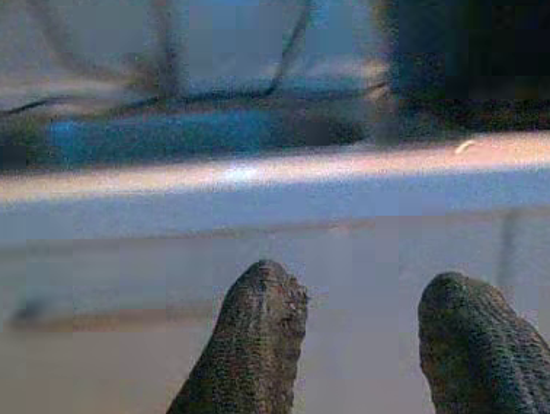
Q1. Please tell me whether the spot at <265, 372> or the spot at <173, 296> is farther from the camera.
(1) the spot at <173, 296>
(2) the spot at <265, 372>
A1. (1)

Q2. Depth estimate for the spot at <355, 190>, please.
(1) 0.181 m
(2) 0.402 m
(3) 0.270 m
A2. (2)

Q3. What is the distance between the camera and the spot at <274, 309>?
(1) 0.167 m
(2) 0.086 m
A3. (2)

